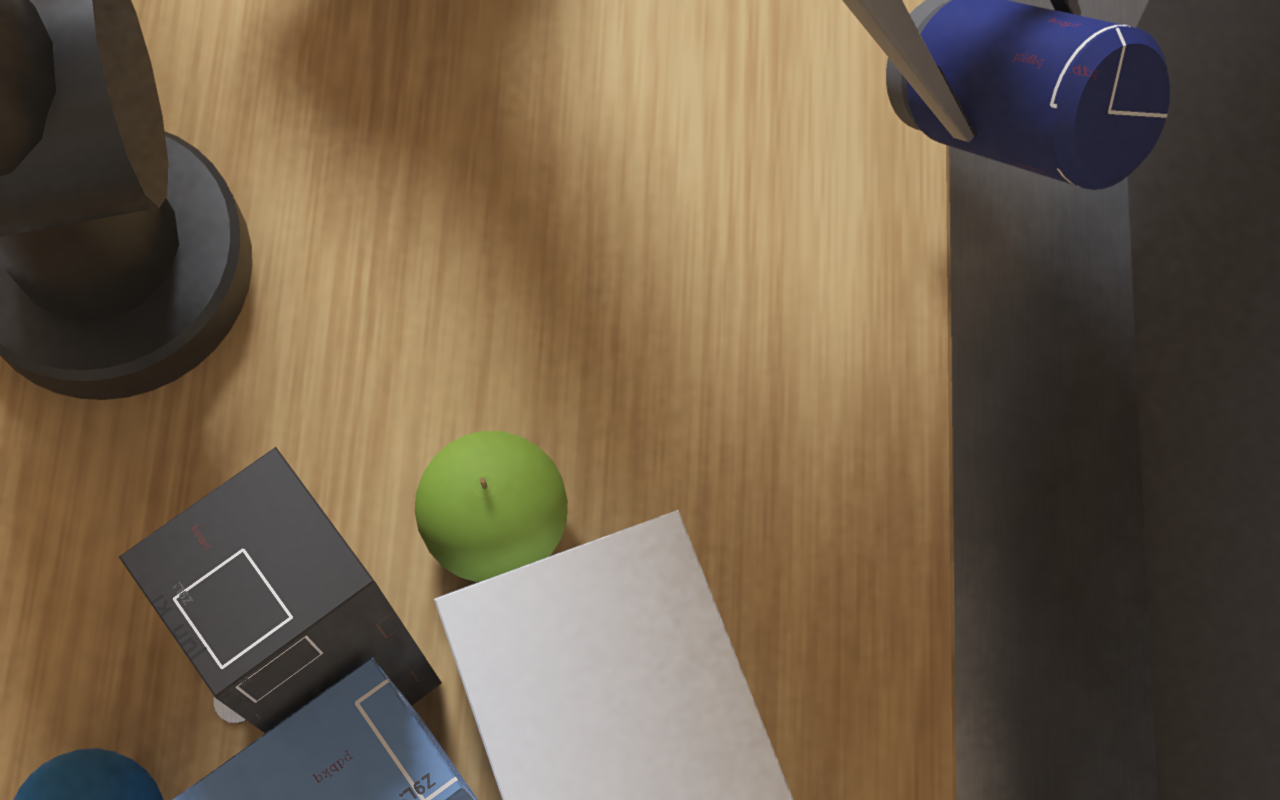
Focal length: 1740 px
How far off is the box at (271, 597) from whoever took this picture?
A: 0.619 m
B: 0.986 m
A
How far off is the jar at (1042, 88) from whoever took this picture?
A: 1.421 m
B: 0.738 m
B
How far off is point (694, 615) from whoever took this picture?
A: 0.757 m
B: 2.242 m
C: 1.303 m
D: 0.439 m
A
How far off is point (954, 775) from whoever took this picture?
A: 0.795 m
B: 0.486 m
A
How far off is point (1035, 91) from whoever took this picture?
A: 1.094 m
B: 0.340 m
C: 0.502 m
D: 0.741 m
D
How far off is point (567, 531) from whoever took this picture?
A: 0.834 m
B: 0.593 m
A
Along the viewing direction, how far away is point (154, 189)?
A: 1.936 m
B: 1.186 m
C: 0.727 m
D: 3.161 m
C
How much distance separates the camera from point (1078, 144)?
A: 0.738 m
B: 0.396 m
A
